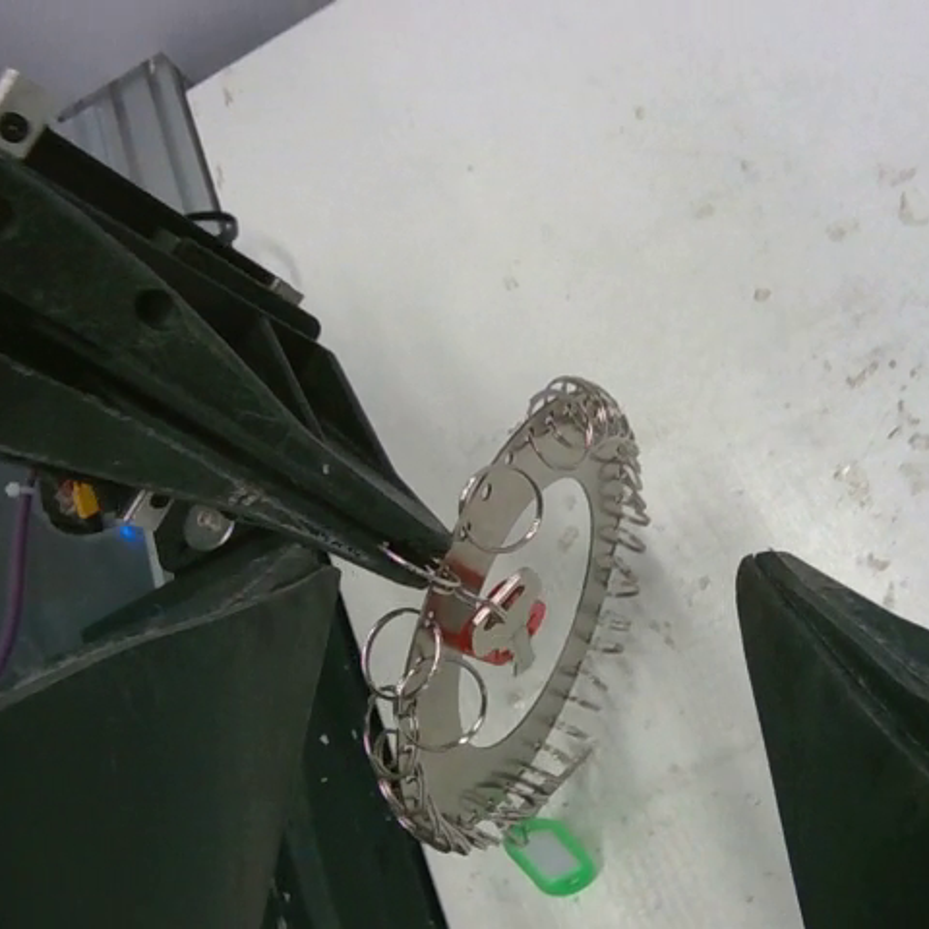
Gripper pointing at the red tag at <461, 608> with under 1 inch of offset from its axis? Nope.
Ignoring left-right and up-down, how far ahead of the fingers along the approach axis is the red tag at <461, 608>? Approx. 0.022 meters.
